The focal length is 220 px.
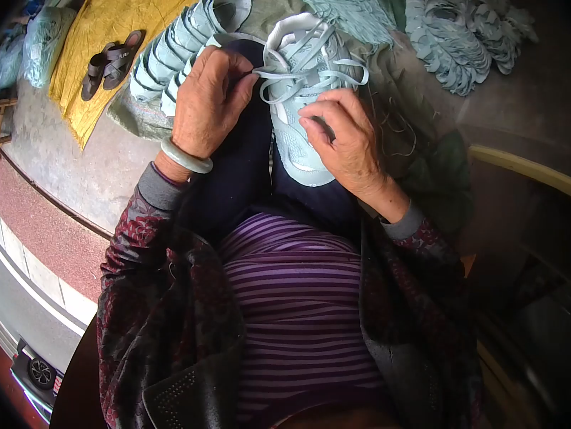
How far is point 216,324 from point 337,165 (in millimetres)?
210

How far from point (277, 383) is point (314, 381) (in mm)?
30

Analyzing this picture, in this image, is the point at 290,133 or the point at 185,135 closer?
the point at 185,135

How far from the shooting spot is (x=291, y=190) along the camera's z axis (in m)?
0.350

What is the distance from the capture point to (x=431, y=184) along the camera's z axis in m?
0.748

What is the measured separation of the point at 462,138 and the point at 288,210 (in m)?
1.073

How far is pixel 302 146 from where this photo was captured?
282mm

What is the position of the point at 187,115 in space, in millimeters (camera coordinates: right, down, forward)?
(-98, -98, 188)

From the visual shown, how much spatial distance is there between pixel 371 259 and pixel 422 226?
0.291ft

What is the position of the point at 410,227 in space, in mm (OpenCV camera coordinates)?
(168, 18, 263)

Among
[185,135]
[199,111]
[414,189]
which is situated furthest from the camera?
[414,189]

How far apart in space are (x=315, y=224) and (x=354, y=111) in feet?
0.594

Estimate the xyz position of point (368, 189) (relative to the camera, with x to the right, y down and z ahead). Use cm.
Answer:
(10.1, -3.0, 25.4)

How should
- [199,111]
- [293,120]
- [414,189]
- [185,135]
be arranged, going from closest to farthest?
[199,111]
[185,135]
[293,120]
[414,189]

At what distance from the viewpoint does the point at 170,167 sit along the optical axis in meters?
0.218

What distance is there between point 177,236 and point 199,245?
0.195ft

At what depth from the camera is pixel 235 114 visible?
8.49 inches

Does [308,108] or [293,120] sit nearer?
[308,108]

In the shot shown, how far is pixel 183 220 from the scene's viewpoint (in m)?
0.319

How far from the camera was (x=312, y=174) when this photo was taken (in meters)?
0.308

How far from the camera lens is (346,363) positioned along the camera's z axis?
0.156m

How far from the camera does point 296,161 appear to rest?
0.302 meters
